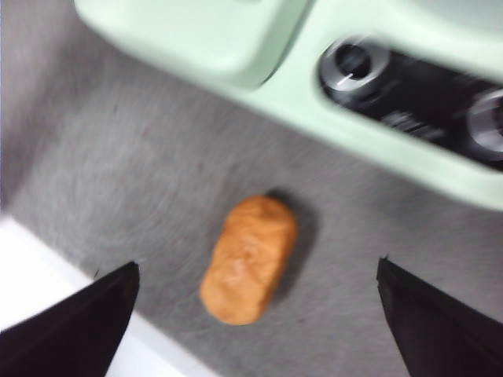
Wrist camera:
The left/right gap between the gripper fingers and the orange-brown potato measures 3 mm left.
